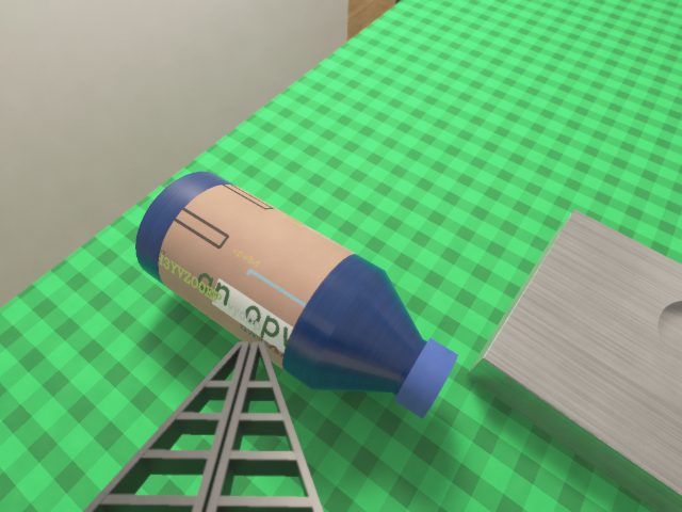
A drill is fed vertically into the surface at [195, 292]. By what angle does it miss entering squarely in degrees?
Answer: roughly 68°
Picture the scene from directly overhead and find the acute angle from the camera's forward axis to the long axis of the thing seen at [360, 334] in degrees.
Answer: roughly 58°
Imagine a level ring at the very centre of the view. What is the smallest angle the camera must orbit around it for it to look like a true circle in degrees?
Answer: roughly 32°
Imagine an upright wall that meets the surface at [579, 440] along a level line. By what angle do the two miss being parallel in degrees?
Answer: roughly 0°
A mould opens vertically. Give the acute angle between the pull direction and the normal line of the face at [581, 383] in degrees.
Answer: roughly 0°
